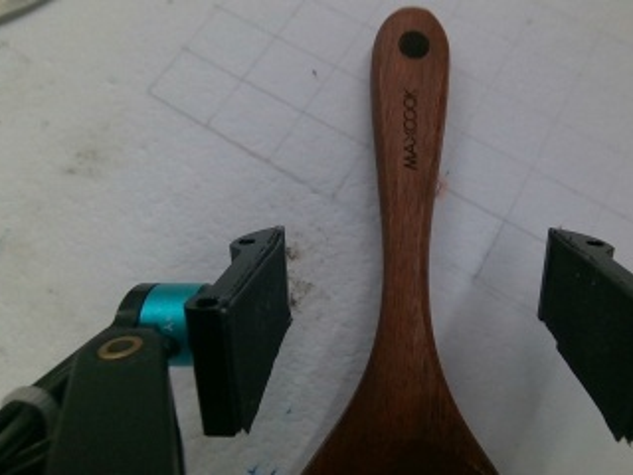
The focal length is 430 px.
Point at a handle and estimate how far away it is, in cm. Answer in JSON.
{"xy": [410, 56], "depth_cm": 11.3}
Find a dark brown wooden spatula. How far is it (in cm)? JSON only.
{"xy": [400, 430], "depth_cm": 8.7}
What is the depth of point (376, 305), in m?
0.121
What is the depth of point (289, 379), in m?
0.115
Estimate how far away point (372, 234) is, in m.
0.126
